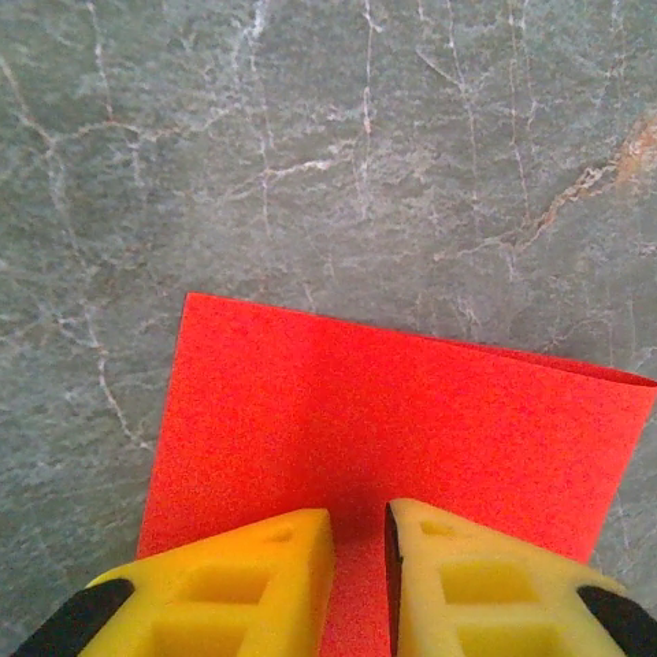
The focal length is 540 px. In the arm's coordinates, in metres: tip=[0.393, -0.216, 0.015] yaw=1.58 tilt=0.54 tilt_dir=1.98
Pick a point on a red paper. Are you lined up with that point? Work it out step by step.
Red paper: pixel (297, 409)
Going straight down, the gripper lands at: (348, 529)
Error right in the picture ≈ -0.009 m
Error up in the picture ≈ 0.024 m
Picture right, in the arm's axes = (cos(yaw), sin(yaw)) = (cos(1.58), sin(1.58)) = (-0.009, 1.000)
Picture up, in the arm's axes = (-sin(yaw), cos(yaw)) = (-1.000, -0.009)
Move = error right * picture right + error up * picture up = -0.009 * (-0.009, 1.000) + 0.024 * (-1.000, -0.009) = (-0.024, -0.009) m
New position = tip + move = (0.393, -0.216) + (-0.024, -0.009) = (0.369, -0.225) m
Distance to move = sqrt((-0.024)^2 + (-0.009)^2) = 0.026 m
Lined up (within 0.02 m)? 0.026 >= 0.02, so no
